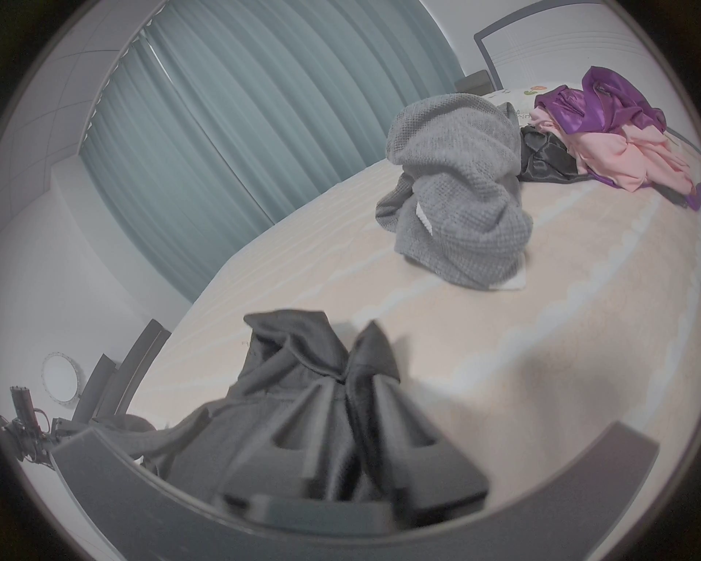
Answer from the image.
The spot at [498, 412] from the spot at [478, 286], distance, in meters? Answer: 0.075 meters
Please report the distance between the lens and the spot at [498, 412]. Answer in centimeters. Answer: 6.2 centimeters
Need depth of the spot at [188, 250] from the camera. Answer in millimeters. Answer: 1464 millimeters
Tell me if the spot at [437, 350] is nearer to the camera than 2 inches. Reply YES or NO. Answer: NO
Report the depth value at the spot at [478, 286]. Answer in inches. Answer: 4.3 inches
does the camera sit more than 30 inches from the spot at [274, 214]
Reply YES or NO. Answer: YES
